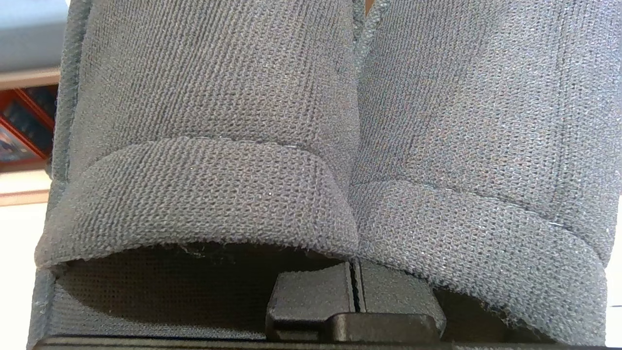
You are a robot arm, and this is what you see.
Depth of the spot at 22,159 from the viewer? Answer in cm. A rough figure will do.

About 94 cm.

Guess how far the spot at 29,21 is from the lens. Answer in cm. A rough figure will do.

53 cm.

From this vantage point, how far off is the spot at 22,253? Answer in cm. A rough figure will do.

Its depth is about 87 cm.

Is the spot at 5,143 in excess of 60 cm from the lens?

yes

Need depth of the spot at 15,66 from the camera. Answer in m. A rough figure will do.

Estimated at 0.59 m.

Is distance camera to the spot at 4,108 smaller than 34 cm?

no

